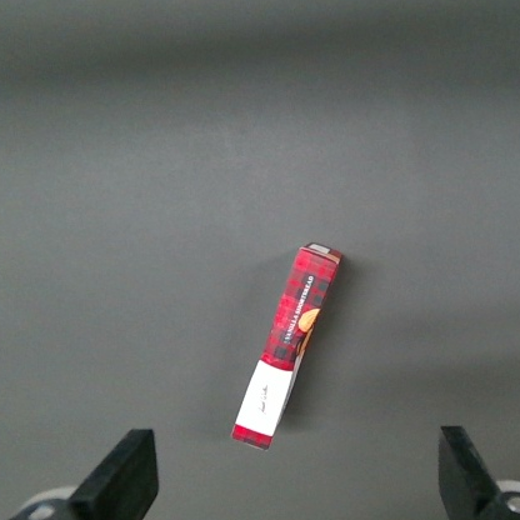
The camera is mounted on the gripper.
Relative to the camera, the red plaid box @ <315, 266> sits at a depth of 0.492 metres.
